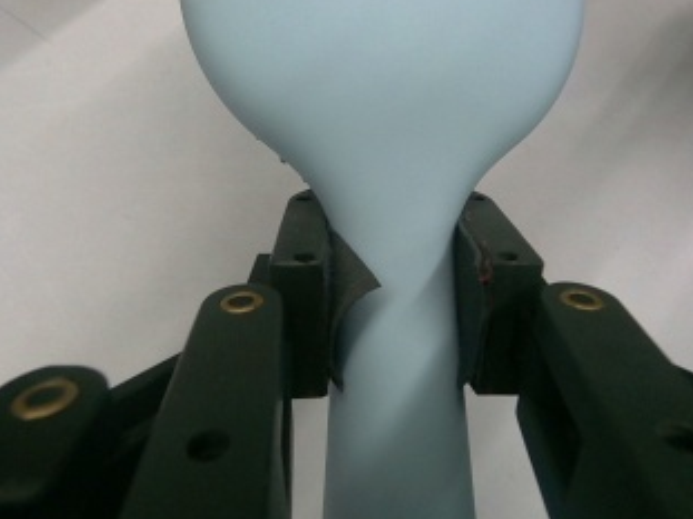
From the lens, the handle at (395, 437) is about seventy-nine millimetres away.
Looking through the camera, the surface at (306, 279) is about seventy-seven millimetres away.
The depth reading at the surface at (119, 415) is sixty-three millimetres.
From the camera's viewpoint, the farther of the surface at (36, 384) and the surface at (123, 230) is the surface at (123, 230).
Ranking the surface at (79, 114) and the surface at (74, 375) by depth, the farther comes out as the surface at (79, 114).
